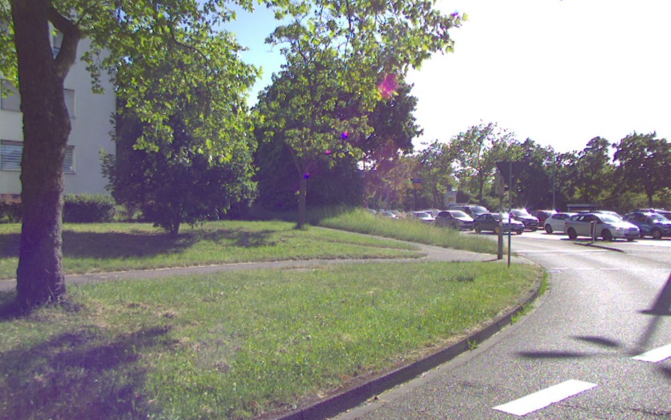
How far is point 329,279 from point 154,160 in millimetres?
11181

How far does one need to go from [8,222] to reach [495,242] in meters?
20.1

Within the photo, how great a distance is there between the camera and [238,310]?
833cm

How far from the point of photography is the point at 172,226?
20.7m

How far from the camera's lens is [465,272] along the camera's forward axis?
1451 cm

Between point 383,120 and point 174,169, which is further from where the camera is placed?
point 383,120

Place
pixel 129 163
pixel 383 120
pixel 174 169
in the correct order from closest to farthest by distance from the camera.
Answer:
pixel 174 169 < pixel 129 163 < pixel 383 120

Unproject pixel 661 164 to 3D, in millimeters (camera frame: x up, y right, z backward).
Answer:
(5402, 40545, -82722)

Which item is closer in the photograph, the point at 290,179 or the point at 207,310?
the point at 207,310

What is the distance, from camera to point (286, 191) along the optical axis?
4137 cm

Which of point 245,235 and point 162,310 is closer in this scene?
point 162,310

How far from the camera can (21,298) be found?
7.57m

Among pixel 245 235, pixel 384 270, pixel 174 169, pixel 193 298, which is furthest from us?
pixel 245 235

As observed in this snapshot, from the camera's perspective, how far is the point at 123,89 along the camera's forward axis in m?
13.0

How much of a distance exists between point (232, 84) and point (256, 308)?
5.10m

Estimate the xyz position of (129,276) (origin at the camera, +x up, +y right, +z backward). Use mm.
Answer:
(-1288, -4156, -11935)

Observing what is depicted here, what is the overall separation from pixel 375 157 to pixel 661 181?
170ft

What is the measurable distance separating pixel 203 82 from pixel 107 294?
15.3ft

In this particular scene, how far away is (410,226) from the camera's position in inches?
1199

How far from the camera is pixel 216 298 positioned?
31.8 feet

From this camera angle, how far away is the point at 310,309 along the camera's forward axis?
8.49 m

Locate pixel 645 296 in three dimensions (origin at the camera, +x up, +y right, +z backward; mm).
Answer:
(-1581, 5822, -12450)

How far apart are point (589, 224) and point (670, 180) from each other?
50596 mm
